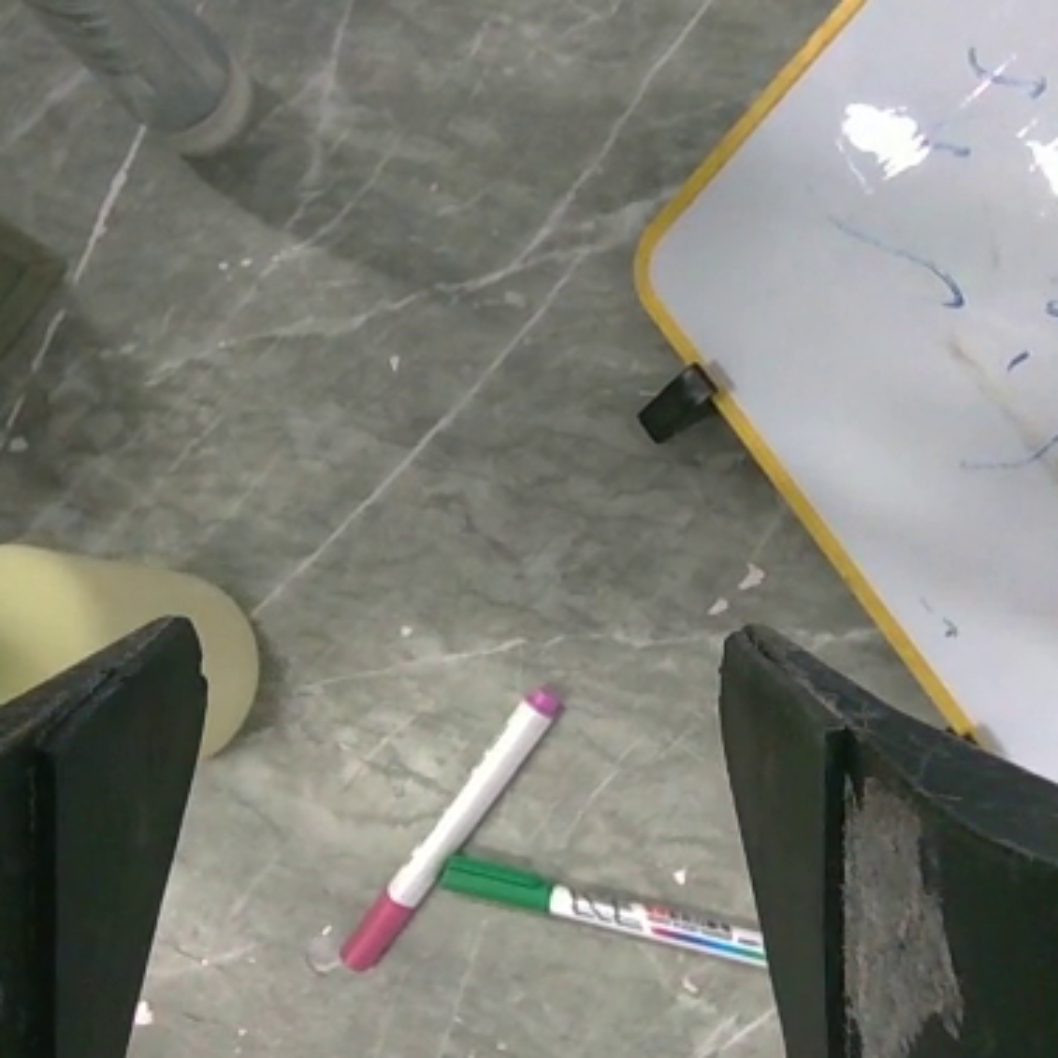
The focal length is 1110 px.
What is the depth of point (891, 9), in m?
0.319
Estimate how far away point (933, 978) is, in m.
0.083
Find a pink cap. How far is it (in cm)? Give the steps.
Position in the image: (385, 916)
Edge pixels: (351, 968), (396, 904)
Apparent size = sqrt((396 - 351)^2 + (968 - 904)^2) = 78 px
Real size: about 2.9 cm
Distance = focal length * real size / apparent size = 1110 * 2.9 / 78 = 41.3 cm
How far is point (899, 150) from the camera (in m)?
0.326
